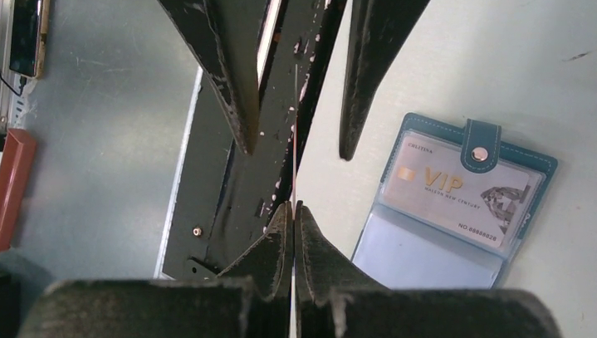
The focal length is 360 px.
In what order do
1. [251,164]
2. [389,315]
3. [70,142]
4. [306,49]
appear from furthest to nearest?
[70,142] → [251,164] → [306,49] → [389,315]

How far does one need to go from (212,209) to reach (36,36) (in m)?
0.382

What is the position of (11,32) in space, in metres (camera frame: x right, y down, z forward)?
(-0.443, -0.210, 0.547)

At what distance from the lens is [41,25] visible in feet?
1.624

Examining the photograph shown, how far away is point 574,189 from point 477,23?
129mm

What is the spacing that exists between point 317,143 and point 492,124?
0.449 ft

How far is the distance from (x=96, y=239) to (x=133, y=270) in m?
0.079

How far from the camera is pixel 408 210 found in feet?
0.880

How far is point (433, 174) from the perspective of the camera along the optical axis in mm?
260

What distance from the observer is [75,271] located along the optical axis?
1.642 feet

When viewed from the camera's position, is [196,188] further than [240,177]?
Yes

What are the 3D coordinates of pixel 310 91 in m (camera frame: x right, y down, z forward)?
(0.011, -0.068, 0.316)

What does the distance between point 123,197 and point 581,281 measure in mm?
455

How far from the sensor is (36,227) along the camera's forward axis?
54.6cm

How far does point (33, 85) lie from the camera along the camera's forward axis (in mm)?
530

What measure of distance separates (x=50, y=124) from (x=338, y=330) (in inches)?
23.93

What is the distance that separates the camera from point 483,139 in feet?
0.740

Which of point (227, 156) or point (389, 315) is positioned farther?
point (227, 156)

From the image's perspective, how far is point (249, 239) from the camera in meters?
0.352

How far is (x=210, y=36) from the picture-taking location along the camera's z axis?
0.097 metres

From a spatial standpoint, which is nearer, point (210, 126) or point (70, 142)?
point (210, 126)

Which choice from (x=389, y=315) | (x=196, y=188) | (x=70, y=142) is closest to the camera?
(x=389, y=315)

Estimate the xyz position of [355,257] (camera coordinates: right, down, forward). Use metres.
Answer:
(0.046, 0.071, 0.290)
